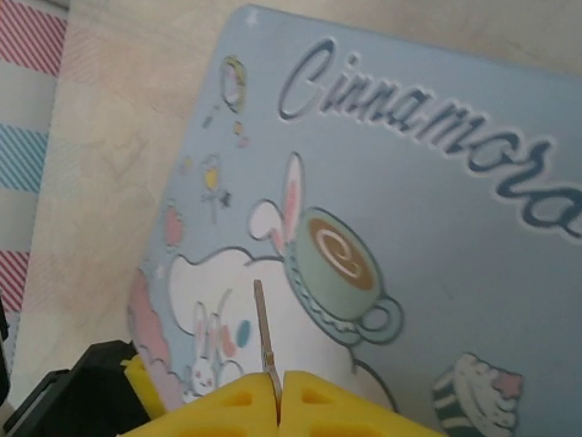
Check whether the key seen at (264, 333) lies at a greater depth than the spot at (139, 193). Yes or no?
no
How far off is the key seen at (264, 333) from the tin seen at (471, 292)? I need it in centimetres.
around 5.4 centimeters
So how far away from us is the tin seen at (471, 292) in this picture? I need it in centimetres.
around 8.4 centimeters
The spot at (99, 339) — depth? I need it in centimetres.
around 40.0 centimeters
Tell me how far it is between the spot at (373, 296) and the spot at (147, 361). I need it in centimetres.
around 10.4 centimeters
